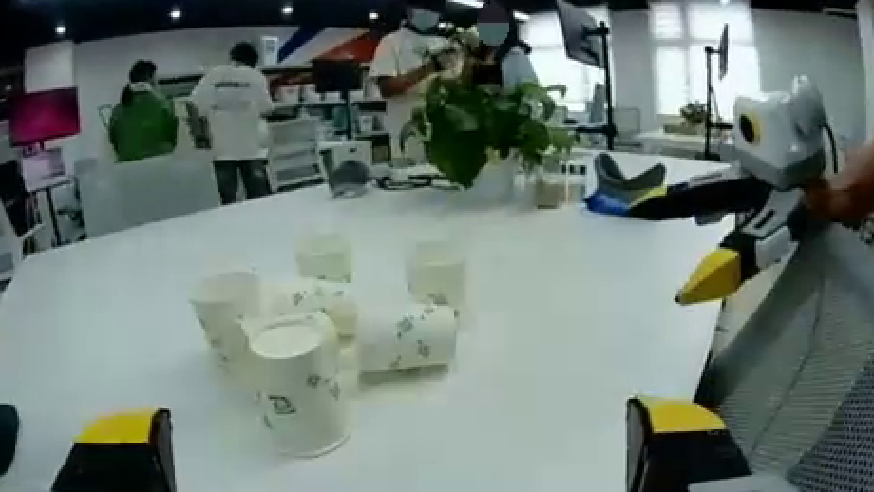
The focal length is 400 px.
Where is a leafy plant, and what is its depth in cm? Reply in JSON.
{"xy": [470, 122], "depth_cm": 82.9}
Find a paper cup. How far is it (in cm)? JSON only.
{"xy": [293, 350], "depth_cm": 24.8}
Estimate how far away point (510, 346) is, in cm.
37.5
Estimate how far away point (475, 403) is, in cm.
30.0
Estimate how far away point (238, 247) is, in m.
0.758
